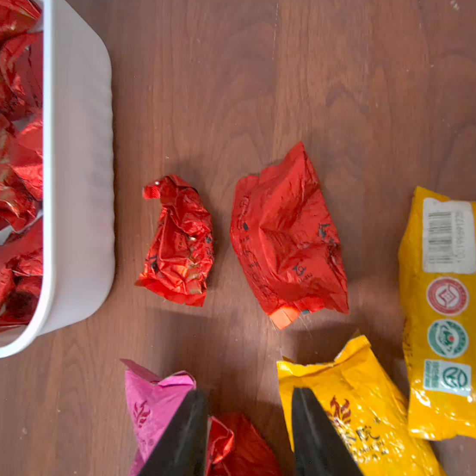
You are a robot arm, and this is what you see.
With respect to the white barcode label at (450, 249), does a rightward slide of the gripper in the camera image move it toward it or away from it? toward it
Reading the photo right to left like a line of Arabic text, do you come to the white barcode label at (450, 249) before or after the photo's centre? before
